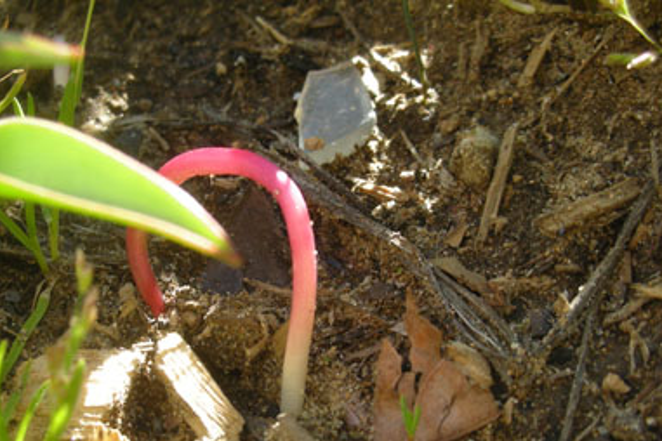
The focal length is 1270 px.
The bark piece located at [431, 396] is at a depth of 27.0 centimeters.
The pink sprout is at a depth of 26.3 centimeters.
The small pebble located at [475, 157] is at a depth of 29.5 centimeters.
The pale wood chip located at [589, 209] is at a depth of 28.1 centimeters.
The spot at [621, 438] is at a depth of 25.0 centimeters.
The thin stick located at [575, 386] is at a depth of 26.1 centimeters.
